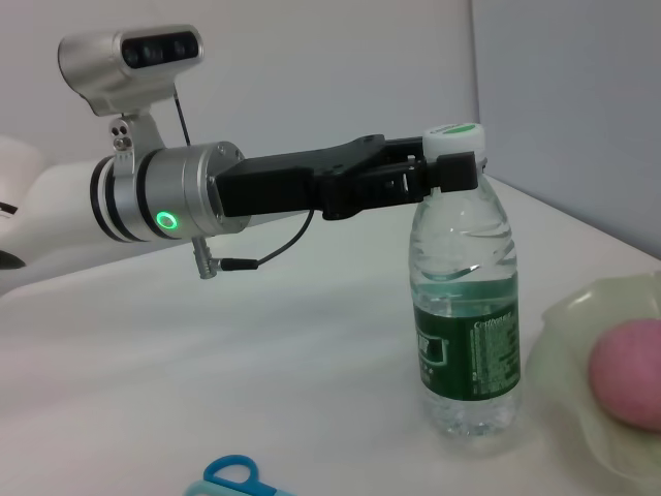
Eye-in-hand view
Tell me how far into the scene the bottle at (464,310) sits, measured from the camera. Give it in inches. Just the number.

13.0

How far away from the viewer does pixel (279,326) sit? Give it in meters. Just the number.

0.540

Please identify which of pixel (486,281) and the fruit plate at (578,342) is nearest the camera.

pixel (486,281)

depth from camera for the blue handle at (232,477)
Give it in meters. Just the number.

0.387

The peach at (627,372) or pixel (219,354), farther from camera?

pixel (219,354)

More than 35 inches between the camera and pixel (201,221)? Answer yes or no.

No.

